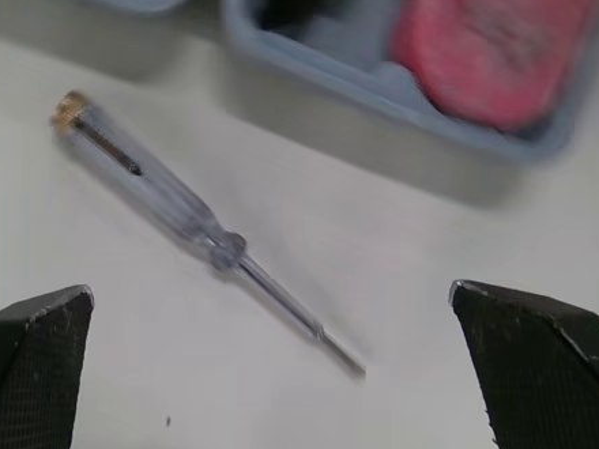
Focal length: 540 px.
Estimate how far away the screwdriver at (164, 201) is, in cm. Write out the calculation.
True span: about 12.4 cm
Edges: (58, 105), (356, 375)
Apparent span = sqrt((356 - 58)^2 + (375 - 105)^2) = 402 px
Depth = focal length * true span / apparent span = 540 * 12.4 / 402 = 16.7 cm
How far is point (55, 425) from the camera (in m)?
0.08
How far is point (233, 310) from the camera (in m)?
0.17
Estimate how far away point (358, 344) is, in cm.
17.6
